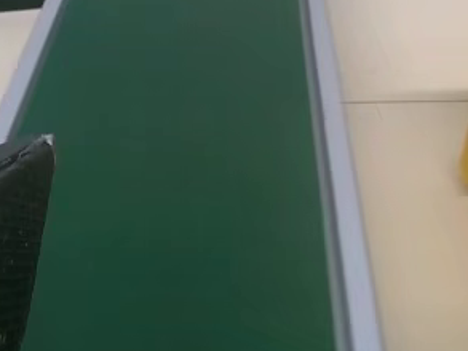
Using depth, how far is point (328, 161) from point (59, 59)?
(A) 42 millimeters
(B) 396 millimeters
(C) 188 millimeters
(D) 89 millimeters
(D) 89 millimeters
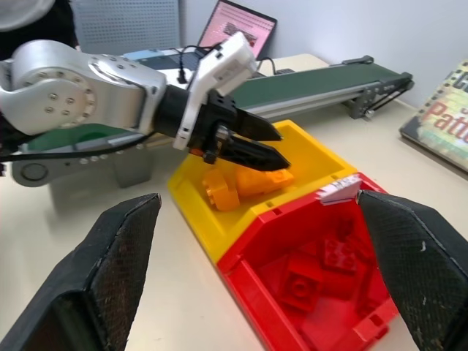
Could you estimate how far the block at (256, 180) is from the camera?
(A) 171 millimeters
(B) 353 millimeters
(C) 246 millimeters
(B) 353 millimeters
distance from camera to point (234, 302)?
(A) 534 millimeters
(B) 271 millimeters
(B) 271 millimeters
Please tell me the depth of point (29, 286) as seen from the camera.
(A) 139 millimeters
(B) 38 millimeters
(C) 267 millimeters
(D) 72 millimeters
(C) 267 millimeters
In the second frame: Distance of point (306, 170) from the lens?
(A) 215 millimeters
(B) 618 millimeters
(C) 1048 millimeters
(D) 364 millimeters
(D) 364 millimeters
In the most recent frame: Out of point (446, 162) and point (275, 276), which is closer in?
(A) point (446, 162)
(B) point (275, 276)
(B) point (275, 276)
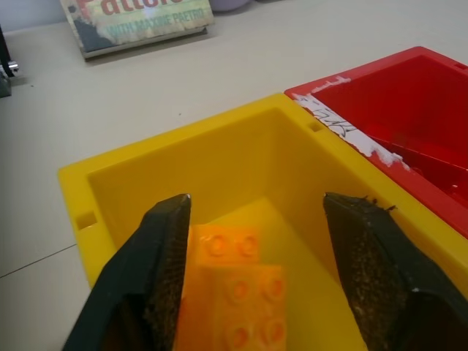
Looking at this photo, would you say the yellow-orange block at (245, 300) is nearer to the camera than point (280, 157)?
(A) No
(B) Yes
(B) Yes
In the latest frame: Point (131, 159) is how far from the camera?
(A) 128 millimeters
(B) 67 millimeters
(A) 128 millimeters
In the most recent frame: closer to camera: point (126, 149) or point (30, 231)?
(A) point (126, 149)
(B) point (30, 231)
(A) point (126, 149)
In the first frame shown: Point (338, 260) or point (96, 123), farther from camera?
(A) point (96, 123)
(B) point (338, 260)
(A) point (96, 123)
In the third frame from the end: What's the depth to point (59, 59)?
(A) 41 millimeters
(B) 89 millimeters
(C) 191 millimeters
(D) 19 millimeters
(C) 191 millimeters
